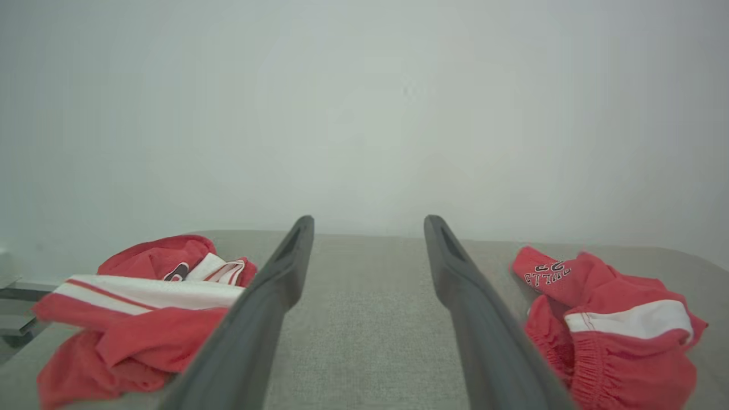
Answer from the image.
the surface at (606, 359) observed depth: 8in.
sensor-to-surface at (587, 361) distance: 8in.
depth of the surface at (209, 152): 23in.
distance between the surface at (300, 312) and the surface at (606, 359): 11in.
